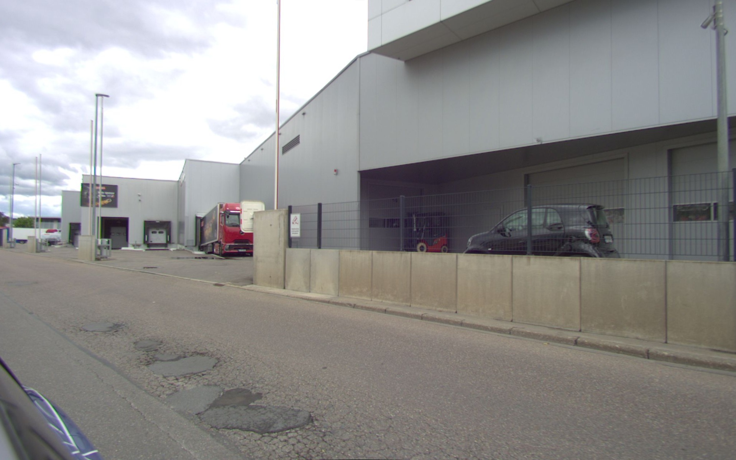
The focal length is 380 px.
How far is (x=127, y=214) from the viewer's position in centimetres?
5330

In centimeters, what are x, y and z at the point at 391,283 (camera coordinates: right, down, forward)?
(60, 107, 780)

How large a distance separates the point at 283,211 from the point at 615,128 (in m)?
9.71

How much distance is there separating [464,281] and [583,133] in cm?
774

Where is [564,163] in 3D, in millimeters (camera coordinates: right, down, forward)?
(7793, -2440, 14781)

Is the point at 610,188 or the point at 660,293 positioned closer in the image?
the point at 660,293

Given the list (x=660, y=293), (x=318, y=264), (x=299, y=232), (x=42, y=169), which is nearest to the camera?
(x=660, y=293)

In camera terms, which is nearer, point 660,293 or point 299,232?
point 660,293

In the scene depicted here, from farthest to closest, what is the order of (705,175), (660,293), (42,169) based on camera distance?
(42,169) → (705,175) → (660,293)

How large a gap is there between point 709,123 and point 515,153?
6.65m

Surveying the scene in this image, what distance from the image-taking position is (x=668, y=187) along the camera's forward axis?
38.4 feet

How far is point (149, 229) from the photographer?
54658 mm

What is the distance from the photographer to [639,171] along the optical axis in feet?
40.8

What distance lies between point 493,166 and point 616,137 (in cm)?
518

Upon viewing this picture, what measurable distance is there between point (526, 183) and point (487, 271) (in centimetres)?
1132

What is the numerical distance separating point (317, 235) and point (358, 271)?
159 cm

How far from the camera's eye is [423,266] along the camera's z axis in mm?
7328

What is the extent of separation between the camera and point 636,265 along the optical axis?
5.13 m

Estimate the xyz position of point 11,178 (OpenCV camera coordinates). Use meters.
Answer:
(-40.04, -5.55, 43.61)

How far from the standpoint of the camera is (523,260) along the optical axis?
611cm

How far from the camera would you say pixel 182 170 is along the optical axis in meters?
45.6

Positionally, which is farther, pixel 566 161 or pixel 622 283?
pixel 566 161

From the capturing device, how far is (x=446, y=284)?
695 centimetres
